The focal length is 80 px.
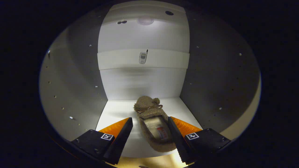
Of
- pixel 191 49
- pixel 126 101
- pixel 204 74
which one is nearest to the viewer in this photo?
pixel 204 74

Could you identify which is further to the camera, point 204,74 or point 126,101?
point 126,101

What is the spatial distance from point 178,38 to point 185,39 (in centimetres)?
2.9

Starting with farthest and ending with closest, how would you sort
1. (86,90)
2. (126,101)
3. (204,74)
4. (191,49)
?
(126,101) > (191,49) > (204,74) > (86,90)

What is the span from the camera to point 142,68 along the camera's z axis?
26.0 cm

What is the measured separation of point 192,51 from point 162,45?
0.380 feet

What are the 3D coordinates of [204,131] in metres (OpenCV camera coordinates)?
(0.068, 0.065, 0.062)

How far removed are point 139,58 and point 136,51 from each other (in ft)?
0.105

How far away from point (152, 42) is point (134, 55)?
0.079 metres

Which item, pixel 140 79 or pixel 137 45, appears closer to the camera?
pixel 137 45

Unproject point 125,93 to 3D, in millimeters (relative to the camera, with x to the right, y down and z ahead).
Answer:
(-110, 33, 309)

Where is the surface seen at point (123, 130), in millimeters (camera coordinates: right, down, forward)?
(-42, 74, 90)

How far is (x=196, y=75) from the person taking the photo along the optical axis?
231 millimetres

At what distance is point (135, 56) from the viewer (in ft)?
0.760

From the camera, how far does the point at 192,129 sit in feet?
0.277

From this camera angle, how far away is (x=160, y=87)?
316 mm

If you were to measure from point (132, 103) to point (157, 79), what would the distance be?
0.502 ft

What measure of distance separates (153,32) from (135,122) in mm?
342

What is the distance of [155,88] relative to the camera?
317mm

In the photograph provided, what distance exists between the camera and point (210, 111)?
16.5 centimetres

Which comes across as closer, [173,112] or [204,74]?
[204,74]

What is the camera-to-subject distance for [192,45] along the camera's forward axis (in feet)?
0.691

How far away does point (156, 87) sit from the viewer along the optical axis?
0.314 meters
